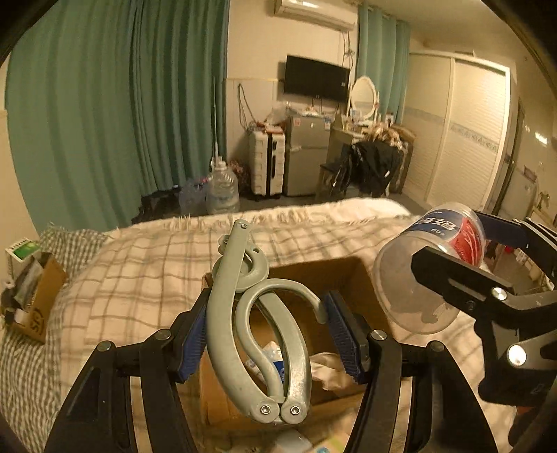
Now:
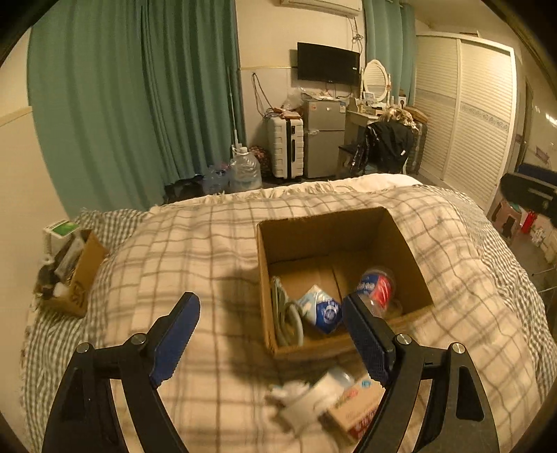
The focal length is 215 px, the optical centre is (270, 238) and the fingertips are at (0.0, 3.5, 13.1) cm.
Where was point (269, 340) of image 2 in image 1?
[206, 416]
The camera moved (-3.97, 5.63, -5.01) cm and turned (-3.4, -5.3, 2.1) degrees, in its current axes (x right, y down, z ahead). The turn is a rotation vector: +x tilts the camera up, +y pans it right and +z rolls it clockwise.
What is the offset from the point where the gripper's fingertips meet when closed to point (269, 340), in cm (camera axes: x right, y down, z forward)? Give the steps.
In image 1: (206, 416)
Lens distortion: too large to triangulate
Depth ≈ 21.0 cm
Right of the camera ≈ -0.1 cm
Down from the camera ≈ 10.8 cm
From the fingertips = (right, down, depth) - fingertips = (-0.1, 10.8, 21.0) - (0.0, 3.5, 13.1) = (-0.1, 7.3, 7.9) cm
Between the fingers? no
